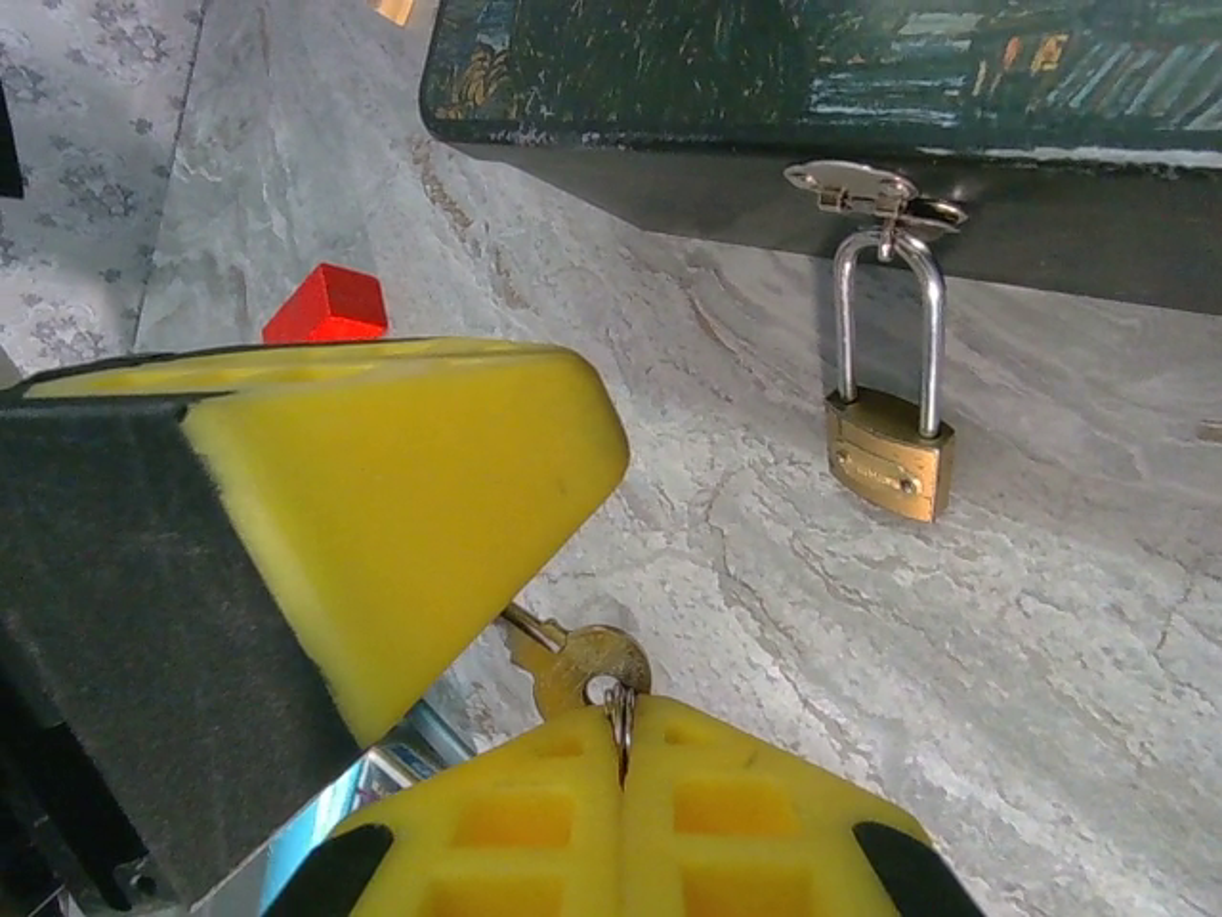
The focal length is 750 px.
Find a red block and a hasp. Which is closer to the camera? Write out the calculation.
Red block: at (327, 304), depth ≈ 32.3 cm
Hasp: at (869, 188), depth ≈ 11.9 cm
Depths: 11.9 < 32.3
Closer to the camera: hasp
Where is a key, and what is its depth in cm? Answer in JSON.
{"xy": [583, 669], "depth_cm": 9.2}
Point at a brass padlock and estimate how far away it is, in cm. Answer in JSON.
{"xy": [888, 457], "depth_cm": 17.0}
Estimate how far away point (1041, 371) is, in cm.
17.0
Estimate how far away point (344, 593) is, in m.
0.066
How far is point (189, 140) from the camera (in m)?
0.525
